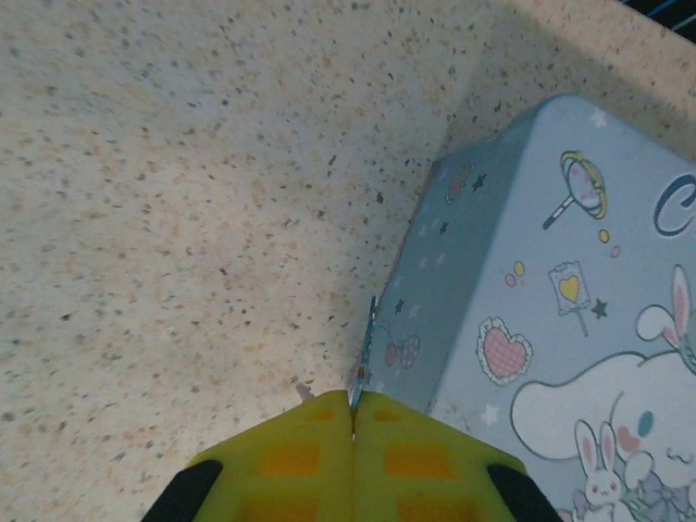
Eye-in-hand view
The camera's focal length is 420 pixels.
In camera coordinates, the spot at pixel (415, 464) has a depth of three inches.
In camera coordinates, the spot at pixel (369, 107) has a depth of seven inches.
In camera coordinates, the spot at pixel (487, 103) has a depth of eight inches.
In camera coordinates, the spot at pixel (504, 16) has a depth of eight inches.
In camera coordinates, the spot at pixel (70, 85) has a depth of six inches.
In camera coordinates, the spot at pixel (381, 158) has a depth of seven inches.
